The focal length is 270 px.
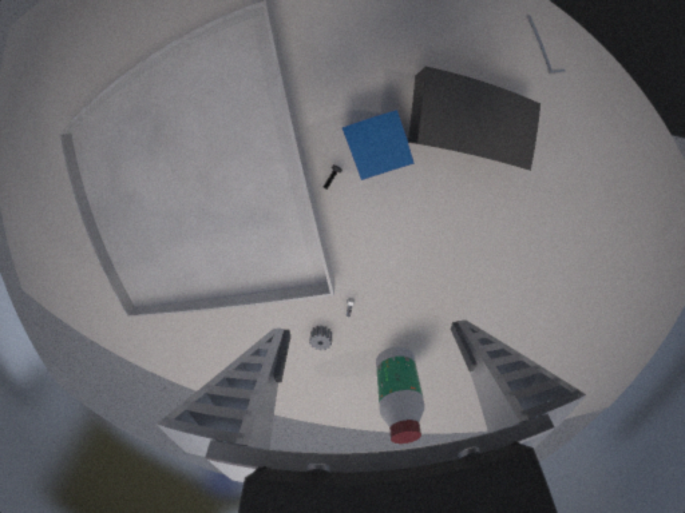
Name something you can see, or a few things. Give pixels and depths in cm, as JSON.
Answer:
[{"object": "gear", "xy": [321, 338], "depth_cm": 26.9}, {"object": "cube", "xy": [379, 144], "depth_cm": 16.4}, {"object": "bottle", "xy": [400, 394], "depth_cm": 23.1}, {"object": "tray", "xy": [201, 177], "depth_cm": 21.0}, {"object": "bolt", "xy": [332, 175], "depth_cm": 20.6}, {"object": "block", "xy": [472, 118], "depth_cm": 15.6}]

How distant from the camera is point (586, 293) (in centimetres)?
25.6

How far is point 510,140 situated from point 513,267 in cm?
14.1

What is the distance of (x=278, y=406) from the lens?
36.1 cm

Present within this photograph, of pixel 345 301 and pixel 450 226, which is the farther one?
pixel 345 301

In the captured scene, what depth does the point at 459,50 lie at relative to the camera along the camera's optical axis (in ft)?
0.52

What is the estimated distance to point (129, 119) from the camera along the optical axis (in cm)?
18.1

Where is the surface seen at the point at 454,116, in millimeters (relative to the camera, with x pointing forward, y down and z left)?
(157, -98, -78)

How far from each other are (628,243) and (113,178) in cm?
66.5

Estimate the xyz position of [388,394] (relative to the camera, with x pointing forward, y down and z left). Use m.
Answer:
(0.238, 0.138, -0.046)

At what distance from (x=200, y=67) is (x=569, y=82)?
347 mm

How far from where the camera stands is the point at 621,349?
0.32 m

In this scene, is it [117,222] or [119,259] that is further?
[119,259]

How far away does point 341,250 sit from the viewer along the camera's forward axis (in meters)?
0.24

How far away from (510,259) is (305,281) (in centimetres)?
21.2

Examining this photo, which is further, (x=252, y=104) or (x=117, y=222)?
(x=117, y=222)

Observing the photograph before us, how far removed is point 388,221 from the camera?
0.746 ft

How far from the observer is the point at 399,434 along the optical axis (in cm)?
20.3
